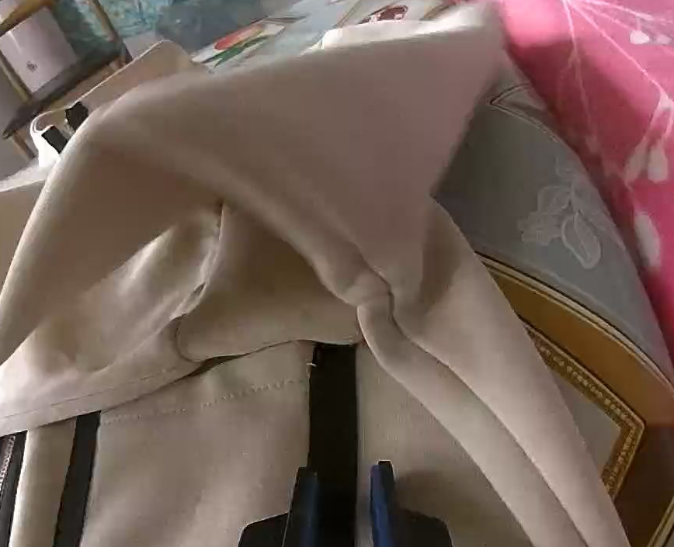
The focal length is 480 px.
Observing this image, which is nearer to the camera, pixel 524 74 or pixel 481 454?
pixel 481 454

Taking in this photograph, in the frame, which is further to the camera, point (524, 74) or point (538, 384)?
point (524, 74)

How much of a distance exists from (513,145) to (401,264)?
0.292 feet

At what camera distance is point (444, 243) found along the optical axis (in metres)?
0.126

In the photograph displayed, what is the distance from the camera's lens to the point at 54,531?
139 mm

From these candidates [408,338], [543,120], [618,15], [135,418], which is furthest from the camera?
[618,15]

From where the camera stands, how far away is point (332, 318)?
0.142 metres

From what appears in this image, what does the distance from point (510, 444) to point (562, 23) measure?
24.6 cm

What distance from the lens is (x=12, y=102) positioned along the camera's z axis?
144.3cm

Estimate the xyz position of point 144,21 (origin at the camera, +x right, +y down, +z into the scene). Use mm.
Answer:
(-720, -1000, 1539)

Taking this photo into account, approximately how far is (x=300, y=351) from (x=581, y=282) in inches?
3.53

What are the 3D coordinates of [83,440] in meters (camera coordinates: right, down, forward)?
(-0.105, 0.063, 0.166)

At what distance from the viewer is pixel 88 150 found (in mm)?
87

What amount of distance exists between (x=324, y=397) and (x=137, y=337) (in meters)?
0.072

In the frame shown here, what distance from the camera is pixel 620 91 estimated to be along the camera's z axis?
0.594ft

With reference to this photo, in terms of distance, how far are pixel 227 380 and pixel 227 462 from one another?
0.029m

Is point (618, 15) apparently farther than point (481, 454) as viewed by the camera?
Yes

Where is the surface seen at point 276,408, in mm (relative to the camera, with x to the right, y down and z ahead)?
(-19, 41, 142)

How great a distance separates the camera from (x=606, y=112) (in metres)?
0.182

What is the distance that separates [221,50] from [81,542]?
1.498ft

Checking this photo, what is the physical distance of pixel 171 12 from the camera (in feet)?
4.797

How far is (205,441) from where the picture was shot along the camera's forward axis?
0.146 m

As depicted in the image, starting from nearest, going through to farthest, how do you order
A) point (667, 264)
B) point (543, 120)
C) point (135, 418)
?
point (667, 264), point (135, 418), point (543, 120)
